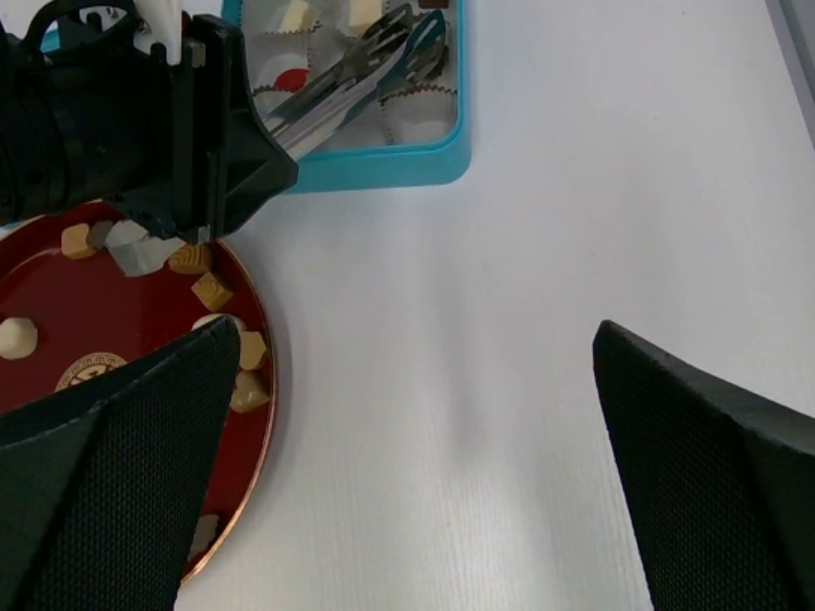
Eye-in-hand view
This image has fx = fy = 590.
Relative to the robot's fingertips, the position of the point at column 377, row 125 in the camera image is higher.
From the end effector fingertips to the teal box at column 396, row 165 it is 27.0 centimetres.
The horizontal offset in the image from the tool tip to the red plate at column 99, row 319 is 24.7 centimetres to the left.
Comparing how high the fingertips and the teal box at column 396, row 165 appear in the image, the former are lower.
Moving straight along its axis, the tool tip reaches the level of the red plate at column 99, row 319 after 17.1 centimetres.
